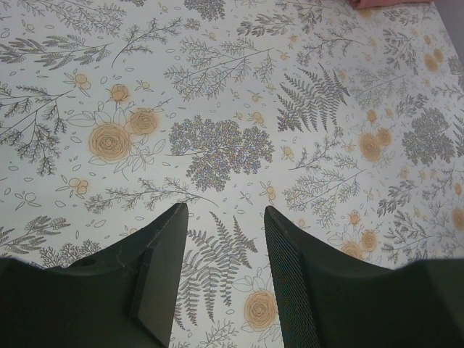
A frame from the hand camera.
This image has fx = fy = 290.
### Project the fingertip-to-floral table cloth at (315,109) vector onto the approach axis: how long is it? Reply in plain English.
The remaining forward travel before the fingers are even with the floral table cloth at (315,109) is 250mm.

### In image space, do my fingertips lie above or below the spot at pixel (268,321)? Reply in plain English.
The fingertips appear above the spot at pixel (268,321) in the picture.

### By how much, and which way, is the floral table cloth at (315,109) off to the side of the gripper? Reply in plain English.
To be in line with the floral table cloth at (315,109), the fingertips should slide 126mm to the right.

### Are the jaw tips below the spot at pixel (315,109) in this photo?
Yes.

